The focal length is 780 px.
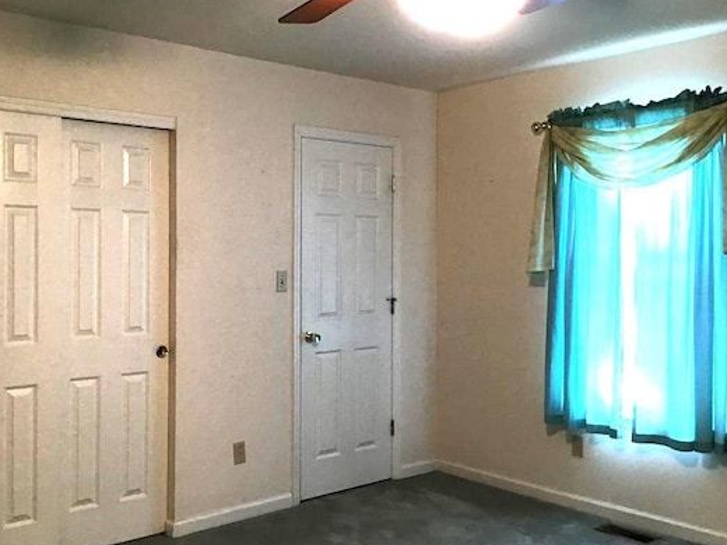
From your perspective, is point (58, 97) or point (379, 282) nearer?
point (58, 97)

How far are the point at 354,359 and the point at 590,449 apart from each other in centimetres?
135

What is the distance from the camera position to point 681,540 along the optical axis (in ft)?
12.3

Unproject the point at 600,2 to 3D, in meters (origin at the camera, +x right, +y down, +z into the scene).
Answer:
(0.94, -1.08, 3.15)

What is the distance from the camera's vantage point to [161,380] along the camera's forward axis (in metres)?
3.77

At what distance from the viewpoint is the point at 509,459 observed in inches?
179

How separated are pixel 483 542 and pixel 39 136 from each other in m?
2.72

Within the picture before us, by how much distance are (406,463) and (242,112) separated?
90.7 inches

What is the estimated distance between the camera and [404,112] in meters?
4.74

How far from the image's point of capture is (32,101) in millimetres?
3276

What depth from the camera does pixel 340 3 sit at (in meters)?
2.32

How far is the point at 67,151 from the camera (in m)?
3.45

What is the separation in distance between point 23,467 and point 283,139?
2.03 meters

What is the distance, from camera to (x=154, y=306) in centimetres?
374

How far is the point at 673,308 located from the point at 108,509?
278cm

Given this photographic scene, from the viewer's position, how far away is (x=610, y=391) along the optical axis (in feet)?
13.0

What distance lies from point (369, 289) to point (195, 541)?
66.7 inches

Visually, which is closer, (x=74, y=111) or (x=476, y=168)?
(x=74, y=111)

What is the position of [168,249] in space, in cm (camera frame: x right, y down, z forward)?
(-95, -11, 377)

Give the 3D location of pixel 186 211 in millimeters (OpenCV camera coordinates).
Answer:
(-854, -293, 3757)

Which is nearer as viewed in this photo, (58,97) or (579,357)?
(58,97)
